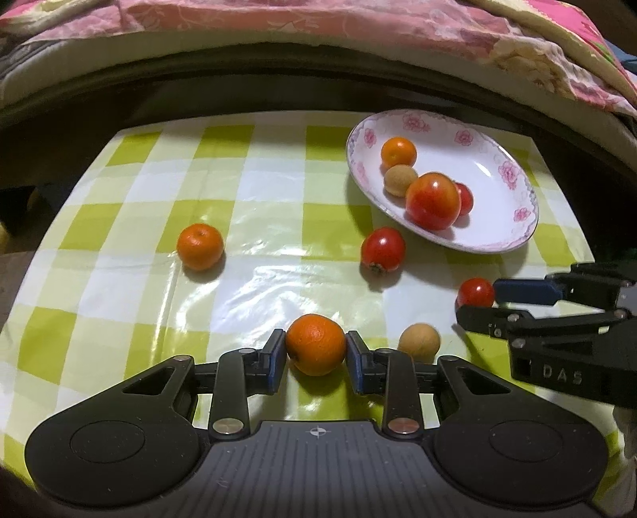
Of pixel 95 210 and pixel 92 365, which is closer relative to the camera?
pixel 92 365

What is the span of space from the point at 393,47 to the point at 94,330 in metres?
0.37

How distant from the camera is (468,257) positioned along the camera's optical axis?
225mm

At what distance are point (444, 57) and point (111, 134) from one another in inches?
17.06

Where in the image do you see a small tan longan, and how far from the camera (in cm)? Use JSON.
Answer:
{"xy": [419, 341], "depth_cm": 16.7}

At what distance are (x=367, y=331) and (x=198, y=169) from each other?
21.2 cm

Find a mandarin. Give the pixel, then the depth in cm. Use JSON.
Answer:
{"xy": [316, 344], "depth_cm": 14.0}

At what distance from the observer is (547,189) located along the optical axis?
0.28 m

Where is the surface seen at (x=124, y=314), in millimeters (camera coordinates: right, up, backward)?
(-137, -32, -177)

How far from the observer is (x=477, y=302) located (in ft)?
0.60

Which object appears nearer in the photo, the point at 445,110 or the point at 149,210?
the point at 149,210

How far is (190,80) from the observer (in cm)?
26.8

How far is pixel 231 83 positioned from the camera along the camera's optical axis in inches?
10.82

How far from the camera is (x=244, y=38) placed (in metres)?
0.24

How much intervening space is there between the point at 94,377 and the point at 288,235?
7.03 inches

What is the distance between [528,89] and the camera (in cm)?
24.2

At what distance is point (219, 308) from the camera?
0.621ft

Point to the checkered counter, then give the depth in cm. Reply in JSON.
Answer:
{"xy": [131, 222], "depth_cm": 22.1}

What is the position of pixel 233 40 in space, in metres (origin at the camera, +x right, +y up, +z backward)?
(-0.091, 0.244, -0.240)
